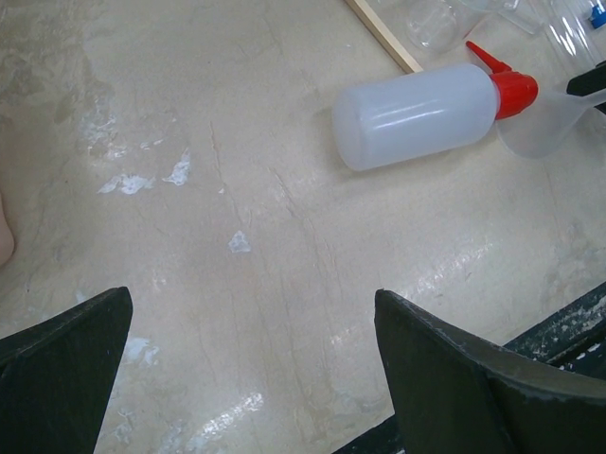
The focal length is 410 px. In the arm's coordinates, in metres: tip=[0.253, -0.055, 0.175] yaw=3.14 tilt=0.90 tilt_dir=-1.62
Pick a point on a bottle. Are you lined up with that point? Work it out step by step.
Bottle: pixel (409, 117)
Going straight down, the gripper lands at: (245, 272)
Gap right in the image ≈ 0.107 m
Gap up in the image ≈ 0.106 m
Image right, in the arm's axes = (cos(yaw), sin(yaw)) = (cos(3.14), sin(3.14)) = (-1.000, 0.002)
Image up, in the arm's axes = (-sin(yaw), cos(yaw)) = (-0.002, -1.000)
Move = gap right × image right + gap up × image up = 0.107 × (-1.000, 0.002) + 0.106 × (-0.002, -1.000) = (-0.107, -0.106) m
Target = tip + move = (0.253, -0.055) + (-0.107, -0.106) = (0.146, -0.161) m
Length of the move = √((-0.107)² + (-0.106)²) = 0.151 m
Lined up (within 0.02 m)? 0.151 ≥ 0.02, so no
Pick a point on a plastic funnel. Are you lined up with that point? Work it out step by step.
Plastic funnel: pixel (532, 132)
Going straight down, the gripper lands at: (245, 272)
Gap right in the image ≈ 0.238 m
Gap up in the image ≈ 0.116 m
Image right, in the arm's axes = (cos(yaw), sin(yaw)) = (cos(3.14), sin(3.14)) = (-1.000, 0.002)
Image up, in the arm's axes = (-sin(yaw), cos(yaw)) = (-0.002, -1.000)
Move = gap right × image right + gap up × image up = 0.238 × (-1.000, 0.002) + 0.116 × (-0.002, -1.000) = (-0.238, -0.116) m
Target = tip + move = (0.253, -0.055) + (-0.238, -0.116) = (0.015, -0.171) m
Length of the move = √((-0.238)² + (-0.116)²) = 0.265 m
Lined up (within 0.02 m)? 0.265 ≥ 0.02, so no
